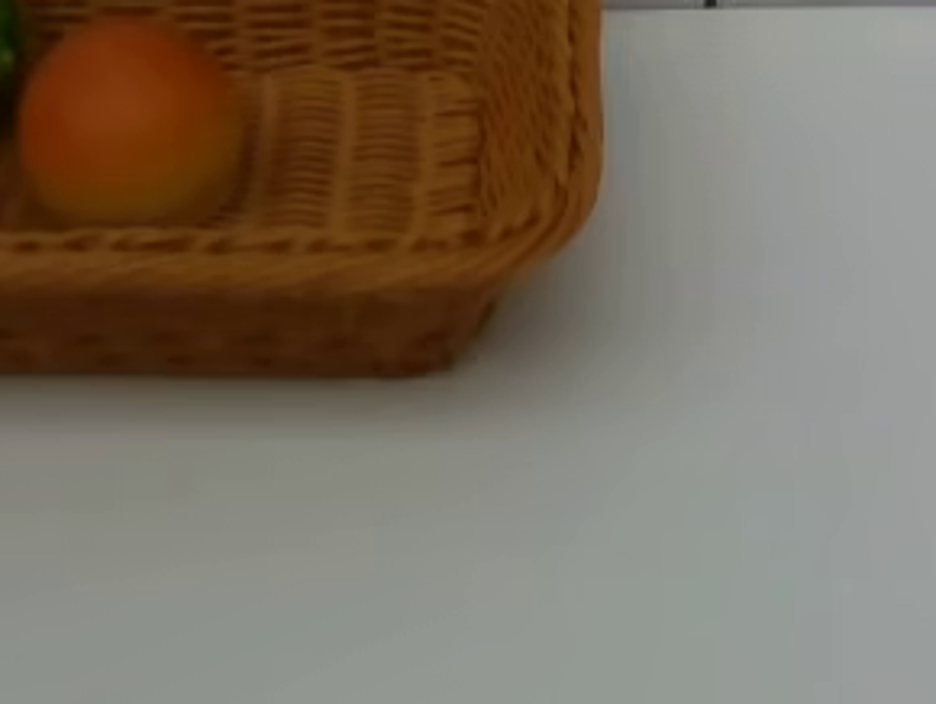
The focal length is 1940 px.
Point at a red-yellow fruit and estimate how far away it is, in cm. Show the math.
Location: (130, 114)
Edge pixels: (20, 122), (243, 122)
Size in pixels = 243 − 20 = 223 px
True size ≈ 6.5 cm
Distance from the camera = focal length × true size / size in pixels = 1940 × 6.5 / 223 = 56.5 cm
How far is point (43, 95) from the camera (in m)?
0.567
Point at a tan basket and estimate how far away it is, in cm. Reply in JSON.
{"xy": [405, 11], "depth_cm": 62.8}
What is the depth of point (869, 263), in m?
0.568
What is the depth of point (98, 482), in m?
0.535
